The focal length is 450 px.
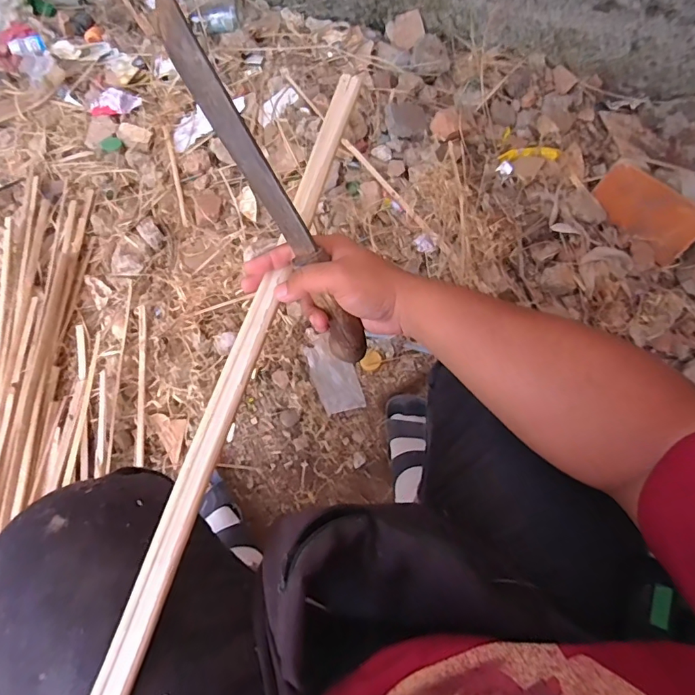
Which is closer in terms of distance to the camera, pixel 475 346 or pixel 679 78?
pixel 475 346

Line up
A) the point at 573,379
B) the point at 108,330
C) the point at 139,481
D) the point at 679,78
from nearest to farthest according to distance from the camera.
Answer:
the point at 573,379
the point at 139,481
the point at 108,330
the point at 679,78

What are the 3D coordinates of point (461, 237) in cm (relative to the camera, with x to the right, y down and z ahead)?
(21.7, -21.2, 83.3)

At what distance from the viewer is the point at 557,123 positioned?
93.5 centimetres

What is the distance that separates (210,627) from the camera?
388 mm

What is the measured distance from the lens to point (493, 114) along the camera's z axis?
965 mm

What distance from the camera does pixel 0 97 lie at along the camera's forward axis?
3.256 feet

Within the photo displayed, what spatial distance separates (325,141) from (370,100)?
624mm

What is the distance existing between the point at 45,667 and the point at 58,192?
2.893ft

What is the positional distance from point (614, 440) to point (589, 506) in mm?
99

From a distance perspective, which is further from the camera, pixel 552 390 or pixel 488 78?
pixel 488 78

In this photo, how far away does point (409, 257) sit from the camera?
2.817ft

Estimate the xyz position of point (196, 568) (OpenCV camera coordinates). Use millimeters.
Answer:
(-126, 180, 408)

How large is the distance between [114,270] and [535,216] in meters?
0.820

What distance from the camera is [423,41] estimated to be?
3.195 feet

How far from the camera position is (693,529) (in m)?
0.274

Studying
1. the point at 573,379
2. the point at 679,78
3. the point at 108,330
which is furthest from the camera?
the point at 679,78

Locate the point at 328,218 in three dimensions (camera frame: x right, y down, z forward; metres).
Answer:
(-0.036, -0.263, 0.880)

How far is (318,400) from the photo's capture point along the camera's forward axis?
840mm

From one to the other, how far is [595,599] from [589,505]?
0.067 meters

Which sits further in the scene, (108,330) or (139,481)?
(108,330)

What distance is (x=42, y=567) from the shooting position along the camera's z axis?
1.189 ft

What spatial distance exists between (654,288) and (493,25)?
27.39 inches
